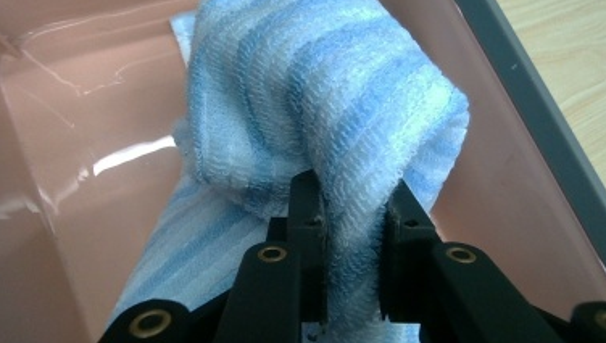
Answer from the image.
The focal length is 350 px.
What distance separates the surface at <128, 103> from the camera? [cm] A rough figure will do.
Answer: approx. 18 centimetres
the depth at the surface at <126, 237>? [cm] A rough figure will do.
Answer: approx. 16 centimetres
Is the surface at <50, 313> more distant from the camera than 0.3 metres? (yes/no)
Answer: no
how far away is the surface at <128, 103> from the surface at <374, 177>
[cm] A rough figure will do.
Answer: approx. 15 centimetres
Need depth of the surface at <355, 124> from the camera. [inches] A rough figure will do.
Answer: approx. 3 inches
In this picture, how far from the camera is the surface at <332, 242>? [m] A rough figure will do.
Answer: approx. 0.08 metres
